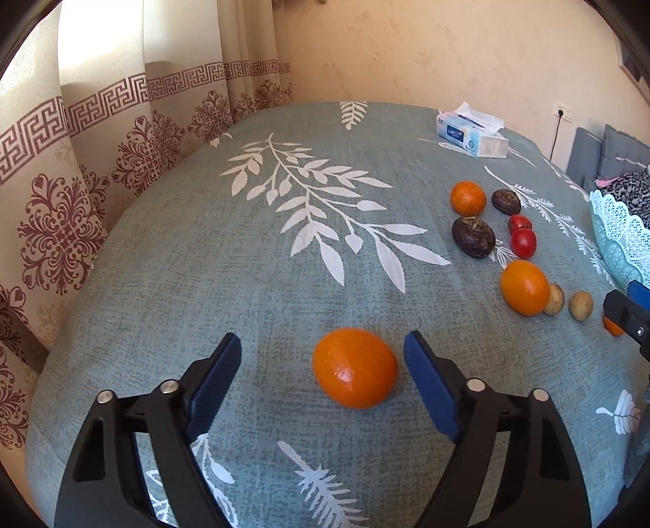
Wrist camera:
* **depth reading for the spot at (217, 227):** 22.2 centimetres.
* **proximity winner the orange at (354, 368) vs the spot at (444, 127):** The orange at (354, 368).
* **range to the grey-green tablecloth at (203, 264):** 18.7 centimetres.
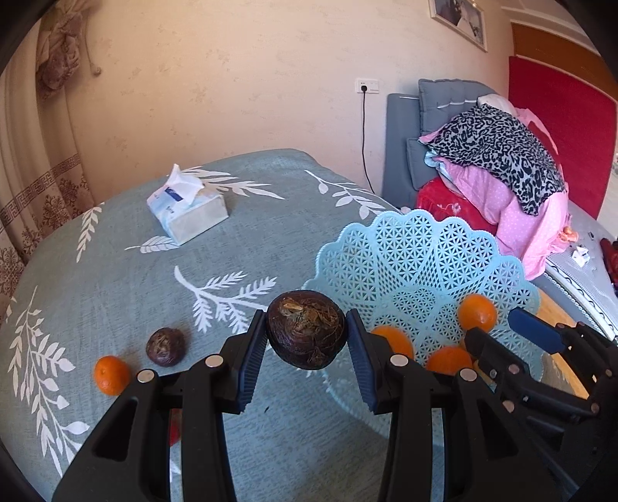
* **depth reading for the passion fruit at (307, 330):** 10.4 centimetres.
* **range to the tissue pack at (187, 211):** 29.2 centimetres.
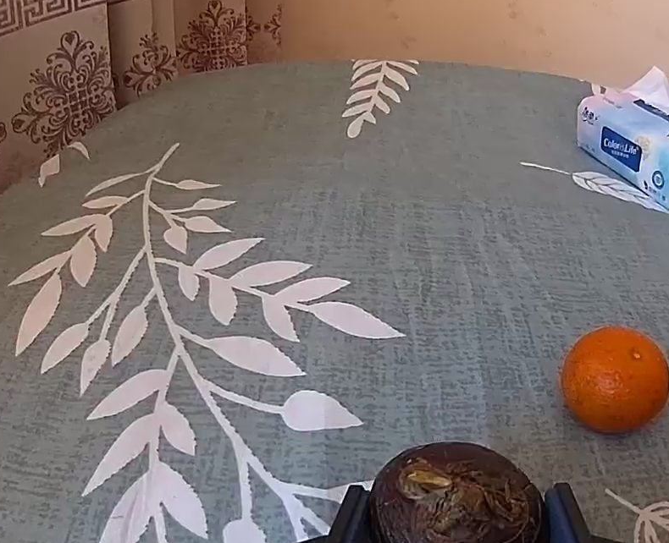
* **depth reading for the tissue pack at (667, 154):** 29.2 centimetres.
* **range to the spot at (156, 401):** 18.9 centimetres.
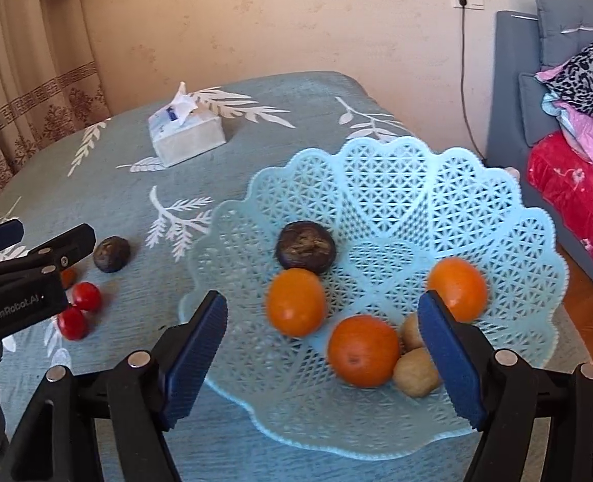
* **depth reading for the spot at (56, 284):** 10.7 centimetres.
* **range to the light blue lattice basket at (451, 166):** 20.7 centimetres.
